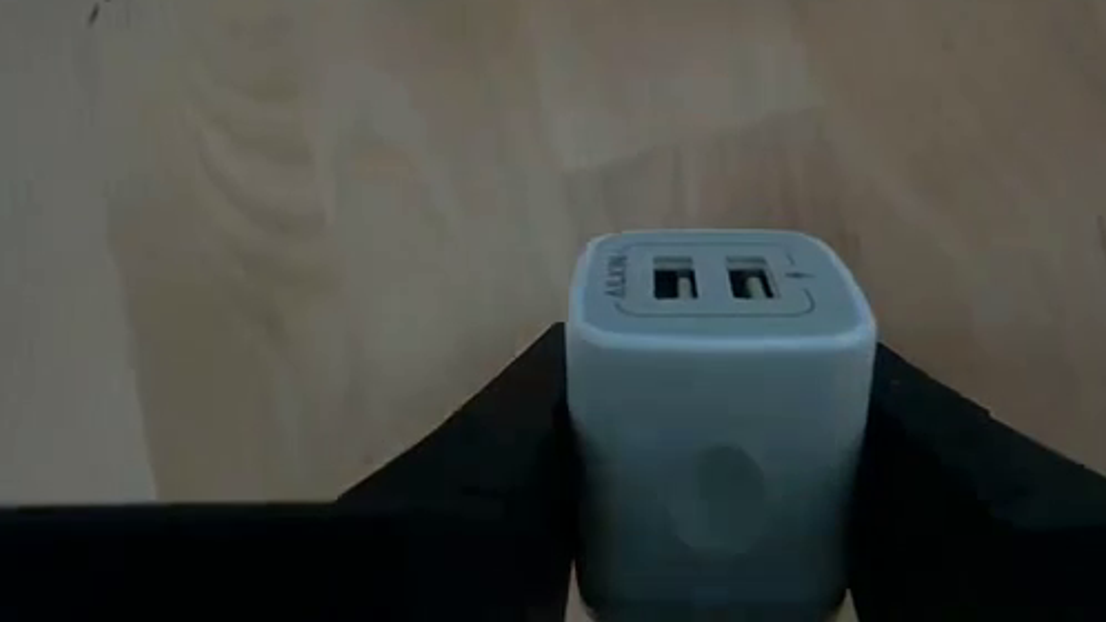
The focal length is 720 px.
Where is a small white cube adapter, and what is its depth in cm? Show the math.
Location: (722, 334)
Endpoints: (576, 427), (862, 427)
Apparent size = 862 - 576 = 286 px
Real size ≈ 3.0 cm
Distance = focal length × real size / apparent size = 720 × 3.0 / 286 = 7.6 cm
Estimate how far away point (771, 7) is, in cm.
11.9
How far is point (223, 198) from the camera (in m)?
0.134
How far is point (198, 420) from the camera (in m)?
0.130
